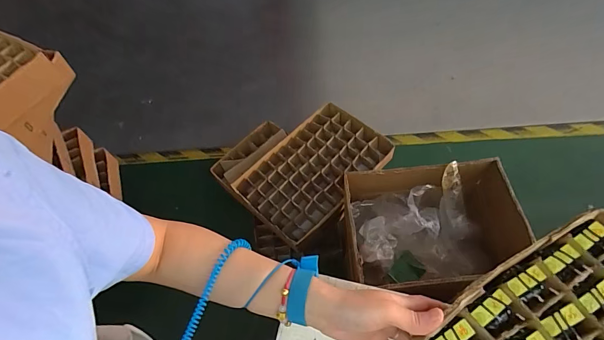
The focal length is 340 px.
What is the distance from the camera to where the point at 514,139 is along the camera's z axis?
1236mm

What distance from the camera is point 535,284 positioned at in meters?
0.342

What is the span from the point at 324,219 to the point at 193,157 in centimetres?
65.9

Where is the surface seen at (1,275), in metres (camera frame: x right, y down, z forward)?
(-0.155, 0.055, 0.183)

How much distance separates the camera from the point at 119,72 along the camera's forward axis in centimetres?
163.5

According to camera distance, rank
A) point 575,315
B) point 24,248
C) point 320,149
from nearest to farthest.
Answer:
1. point 24,248
2. point 575,315
3. point 320,149

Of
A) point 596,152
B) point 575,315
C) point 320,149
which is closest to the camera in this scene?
point 575,315

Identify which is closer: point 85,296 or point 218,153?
point 85,296

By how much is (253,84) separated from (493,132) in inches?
40.98

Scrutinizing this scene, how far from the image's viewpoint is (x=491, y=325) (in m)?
0.336

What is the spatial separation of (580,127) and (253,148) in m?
1.205

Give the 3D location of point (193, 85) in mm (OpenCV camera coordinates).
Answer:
(-519, -406, 1668)

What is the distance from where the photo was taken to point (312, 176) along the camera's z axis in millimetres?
948

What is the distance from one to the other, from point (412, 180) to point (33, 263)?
674 millimetres

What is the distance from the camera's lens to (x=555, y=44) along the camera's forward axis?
1422mm

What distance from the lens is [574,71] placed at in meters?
1.375

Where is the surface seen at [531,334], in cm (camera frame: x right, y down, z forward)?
(22.1, 15.8, 32.0)

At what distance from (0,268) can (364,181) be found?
2.156 ft

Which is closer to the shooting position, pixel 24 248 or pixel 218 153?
pixel 24 248

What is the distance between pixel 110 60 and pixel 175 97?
1.309 ft

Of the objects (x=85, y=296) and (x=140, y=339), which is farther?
(x=140, y=339)

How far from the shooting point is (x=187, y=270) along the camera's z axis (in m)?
0.372

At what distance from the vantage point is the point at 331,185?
36.52 inches
